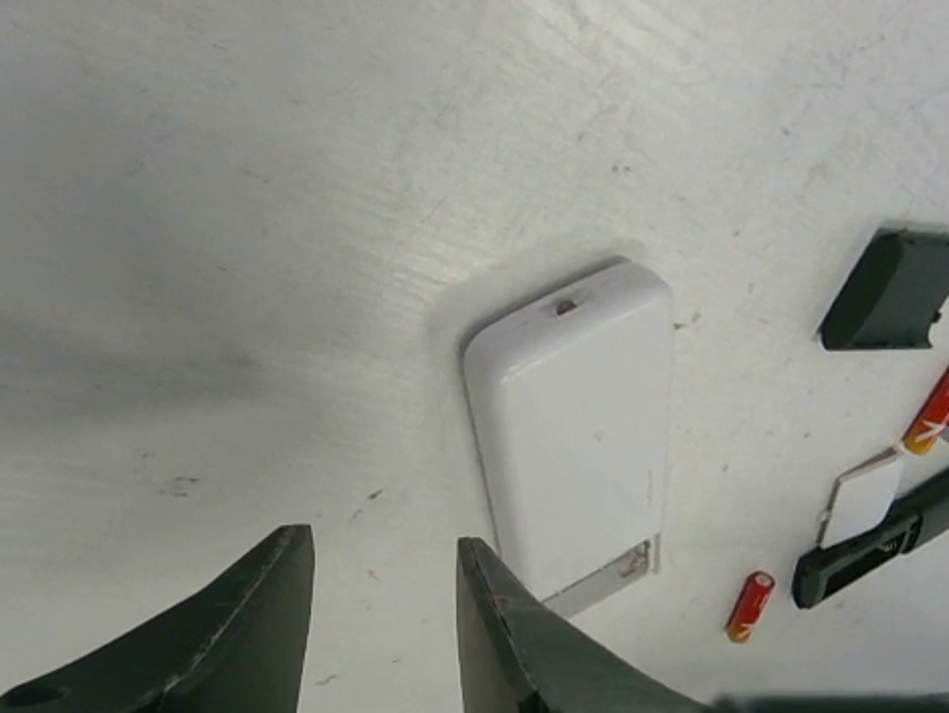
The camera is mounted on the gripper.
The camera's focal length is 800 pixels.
distance left right from fingers to the red battery at (760, 582)?
Answer:
Right by 160 mm.
What's the remaining forward stroke to the red battery at (760, 582)?
Answer:
101 mm.
